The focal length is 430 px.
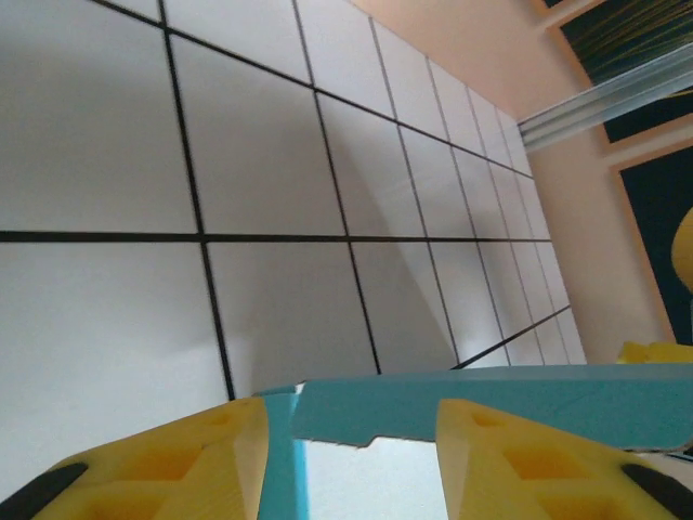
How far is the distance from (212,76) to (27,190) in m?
0.106

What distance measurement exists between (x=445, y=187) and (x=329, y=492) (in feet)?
0.913

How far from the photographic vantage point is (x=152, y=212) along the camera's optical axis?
0.167 m

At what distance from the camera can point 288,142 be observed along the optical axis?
0.240 m

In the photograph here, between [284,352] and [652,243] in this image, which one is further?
[652,243]

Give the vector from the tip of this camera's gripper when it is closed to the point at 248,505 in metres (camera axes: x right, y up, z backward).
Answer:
(-0.019, -0.010, 0.016)

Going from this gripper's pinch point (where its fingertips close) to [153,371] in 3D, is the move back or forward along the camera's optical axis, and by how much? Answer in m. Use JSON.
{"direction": "forward", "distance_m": 0.058}

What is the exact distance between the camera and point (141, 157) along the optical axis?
0.555 ft

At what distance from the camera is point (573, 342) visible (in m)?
0.591

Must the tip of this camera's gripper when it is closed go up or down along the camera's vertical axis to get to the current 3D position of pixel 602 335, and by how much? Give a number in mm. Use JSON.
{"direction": "down", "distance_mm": 74}

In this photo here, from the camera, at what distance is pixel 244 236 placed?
0.653 feet

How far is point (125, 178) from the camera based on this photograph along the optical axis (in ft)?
0.531

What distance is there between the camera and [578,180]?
0.657 m

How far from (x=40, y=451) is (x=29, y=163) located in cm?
8.9

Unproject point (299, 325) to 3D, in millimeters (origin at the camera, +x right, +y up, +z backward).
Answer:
(-22, -31, -211)

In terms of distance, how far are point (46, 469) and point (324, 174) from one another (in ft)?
0.623

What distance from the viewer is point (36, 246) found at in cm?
13.4

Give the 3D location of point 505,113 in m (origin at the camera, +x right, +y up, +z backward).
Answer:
(0.237, 0.220, -0.629)

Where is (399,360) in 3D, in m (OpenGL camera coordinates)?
(0.034, -0.061, -0.267)

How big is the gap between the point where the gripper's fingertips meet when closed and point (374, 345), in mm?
160

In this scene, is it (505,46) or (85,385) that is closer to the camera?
(85,385)

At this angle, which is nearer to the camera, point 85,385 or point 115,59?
point 85,385

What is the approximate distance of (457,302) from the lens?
348 millimetres

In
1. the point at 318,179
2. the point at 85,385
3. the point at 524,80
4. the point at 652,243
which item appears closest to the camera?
the point at 85,385

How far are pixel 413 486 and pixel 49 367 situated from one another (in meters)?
0.199

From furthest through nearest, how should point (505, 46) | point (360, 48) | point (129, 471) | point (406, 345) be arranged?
point (505, 46), point (360, 48), point (406, 345), point (129, 471)

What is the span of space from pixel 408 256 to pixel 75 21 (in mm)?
227
